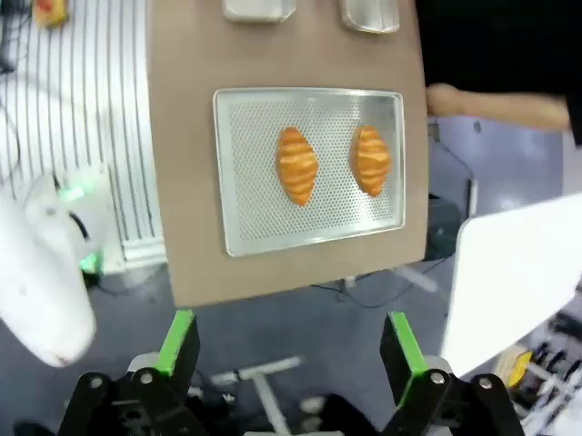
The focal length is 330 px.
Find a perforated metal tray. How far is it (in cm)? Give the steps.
Pixel: (261, 220)
Endpoints: (307, 88), (315, 242)
Size in the image = √((315 − 307)² + (242 − 88)²) = 154 px
Physical size ≈ 30.7 cm
Depth = focal length × physical size / size in the image = 330 × 30.7 / 154 = 65.8 cm
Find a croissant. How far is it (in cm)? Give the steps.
Pixel: (297, 165)
Endpoints: (297, 129), (297, 203)
Size in the image = 203 − 129 = 74 px
Physical size ≈ 13.9 cm
Depth = focal length × physical size / size in the image = 330 × 13.9 / 74 = 62.0 cm
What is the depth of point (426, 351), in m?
2.228
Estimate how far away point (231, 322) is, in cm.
163.1
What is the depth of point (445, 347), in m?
0.912
